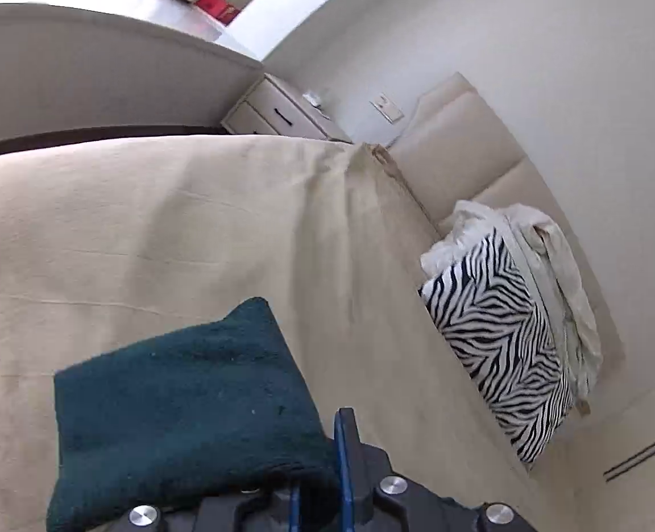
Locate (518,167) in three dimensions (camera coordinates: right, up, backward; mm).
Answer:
(934, 523, -1509)

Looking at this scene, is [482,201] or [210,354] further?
[482,201]

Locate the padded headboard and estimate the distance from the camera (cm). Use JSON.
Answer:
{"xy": [467, 144], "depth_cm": 154.2}

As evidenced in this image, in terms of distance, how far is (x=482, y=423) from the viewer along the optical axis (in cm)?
59.6

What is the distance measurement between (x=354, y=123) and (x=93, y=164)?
1772 mm

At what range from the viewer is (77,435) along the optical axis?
0.238 feet

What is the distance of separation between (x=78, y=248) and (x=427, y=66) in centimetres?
191.4

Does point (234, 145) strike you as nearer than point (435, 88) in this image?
Yes

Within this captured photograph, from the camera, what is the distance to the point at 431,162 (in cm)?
160.5

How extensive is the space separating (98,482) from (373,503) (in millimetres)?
72

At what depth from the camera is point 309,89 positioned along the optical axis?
180.6cm

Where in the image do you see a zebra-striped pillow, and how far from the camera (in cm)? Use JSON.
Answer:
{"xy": [507, 348], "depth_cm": 71.3}

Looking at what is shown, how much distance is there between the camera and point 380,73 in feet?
5.570

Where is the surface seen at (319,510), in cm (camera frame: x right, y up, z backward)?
(-0.2, -7.1, -8.4)

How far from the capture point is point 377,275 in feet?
1.852

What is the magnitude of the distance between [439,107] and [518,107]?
1.484ft

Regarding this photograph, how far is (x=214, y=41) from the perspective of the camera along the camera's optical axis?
1.145 meters

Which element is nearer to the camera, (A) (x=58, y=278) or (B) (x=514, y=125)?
(A) (x=58, y=278)

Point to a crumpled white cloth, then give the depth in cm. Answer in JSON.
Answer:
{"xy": [557, 274], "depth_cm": 83.7}

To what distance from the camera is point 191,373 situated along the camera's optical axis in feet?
0.338
